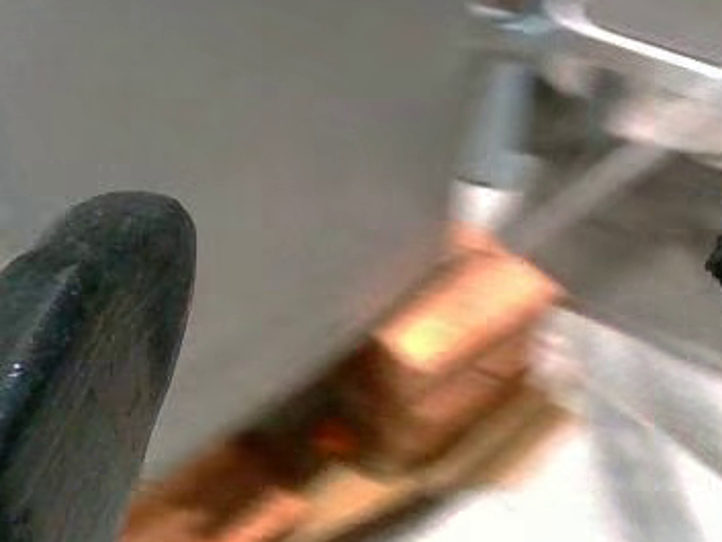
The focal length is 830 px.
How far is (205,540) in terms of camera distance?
2.800ft

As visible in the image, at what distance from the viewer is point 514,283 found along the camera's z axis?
36.69 inches

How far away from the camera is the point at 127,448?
0.284 ft

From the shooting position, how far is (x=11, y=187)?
463 millimetres

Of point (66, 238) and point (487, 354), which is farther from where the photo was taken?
point (487, 354)

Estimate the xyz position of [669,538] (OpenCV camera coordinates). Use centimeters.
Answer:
(34.6, 29.8, 93.1)

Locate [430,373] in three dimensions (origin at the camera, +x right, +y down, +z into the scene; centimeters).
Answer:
(7.2, 10.4, 85.5)

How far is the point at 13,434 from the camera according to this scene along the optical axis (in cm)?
6.1

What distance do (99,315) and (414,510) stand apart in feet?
2.993

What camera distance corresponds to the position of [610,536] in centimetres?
93.2

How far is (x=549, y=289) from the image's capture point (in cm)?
93.4

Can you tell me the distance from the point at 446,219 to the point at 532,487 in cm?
33.9

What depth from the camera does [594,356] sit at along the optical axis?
1.106m

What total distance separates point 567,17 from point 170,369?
3.117 feet

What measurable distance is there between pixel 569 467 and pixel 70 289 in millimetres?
985

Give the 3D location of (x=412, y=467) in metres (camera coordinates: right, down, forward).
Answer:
(0.058, 0.218, 0.939)

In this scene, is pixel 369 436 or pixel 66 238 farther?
pixel 369 436

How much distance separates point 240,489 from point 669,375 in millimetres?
577

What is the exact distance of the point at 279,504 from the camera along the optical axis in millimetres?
880

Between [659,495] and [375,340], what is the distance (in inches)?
15.30
